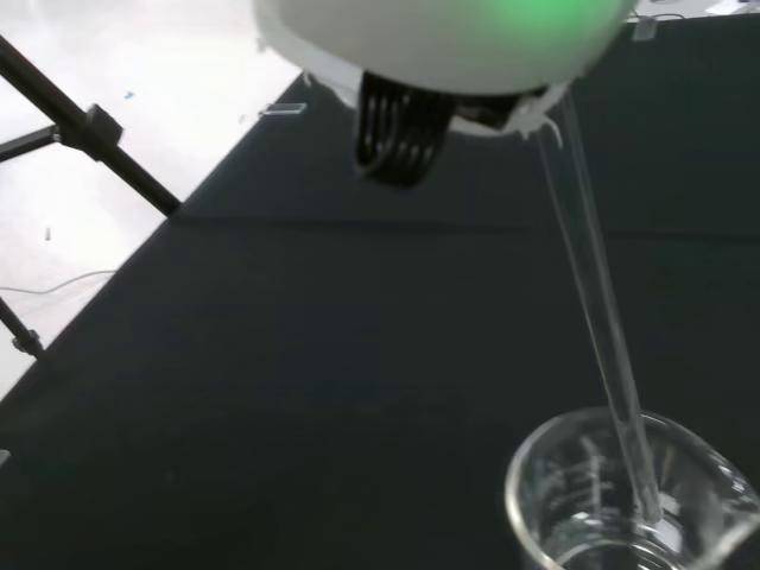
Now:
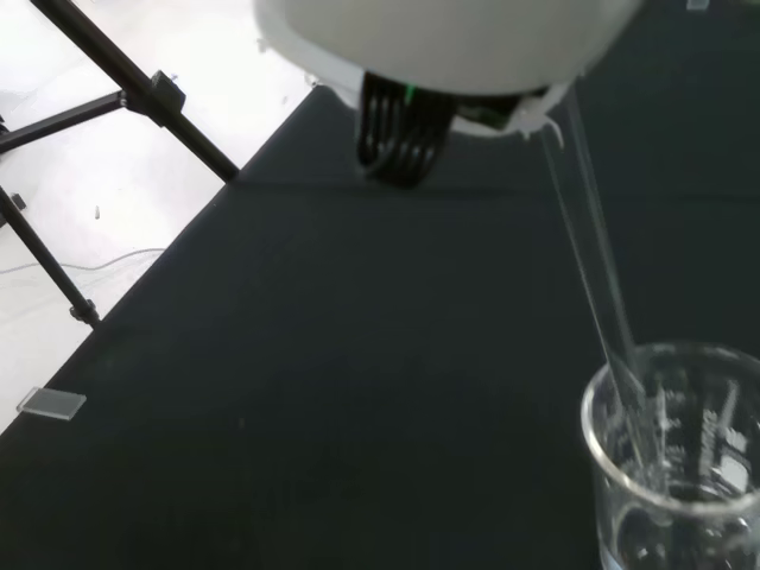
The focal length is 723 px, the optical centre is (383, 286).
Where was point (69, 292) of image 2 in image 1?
[11, 323]
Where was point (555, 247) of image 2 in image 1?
[497, 287]
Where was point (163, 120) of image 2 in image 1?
[99, 154]
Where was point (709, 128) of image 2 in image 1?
[648, 164]
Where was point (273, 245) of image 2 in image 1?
[213, 284]
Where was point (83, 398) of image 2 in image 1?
[7, 453]
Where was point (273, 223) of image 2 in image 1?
[214, 261]
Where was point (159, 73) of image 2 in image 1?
[95, 106]
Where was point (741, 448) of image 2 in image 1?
[673, 511]
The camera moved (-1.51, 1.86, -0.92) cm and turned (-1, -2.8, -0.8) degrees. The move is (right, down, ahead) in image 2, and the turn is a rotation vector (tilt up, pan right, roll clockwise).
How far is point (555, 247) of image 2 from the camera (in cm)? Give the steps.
Same point in image 1: (497, 287)
Lens distortion: small
Without the rotation = (497, 287) rotated by (1, 2.8, 0.8) degrees = (534, 276)
Shift in y = 276 - 247 = 29 px
Pixels from centre = 276 - 286 = -10 px
Depth = (focal length · move down - pixels from centre · move ahead) / shift = (723 · 1.86 - (-10) · (-0.92)) / 29 = (1344.78 - 9.2) / 29 = 1335.58 / 29 = 46.1 cm
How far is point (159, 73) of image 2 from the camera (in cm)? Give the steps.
Same point in image 1: (95, 106)
Lens distortion: small
Without the rotation = (95, 106) rotated by (1, 2.8, 0.8) degrees = (137, 92)
Shift in x = 137 - 159 = -22 px
Pixels from centre = 137 - 383 = -246 px
Depth = (focal length · move right - pixels from centre · move ahead) / shift = (723 · (-1.51) - (-246) · (-0.92)) / (-22) = (-1091.73 - 226.32) / (-22) = -1318.05 / (-22) = 59.9 cm
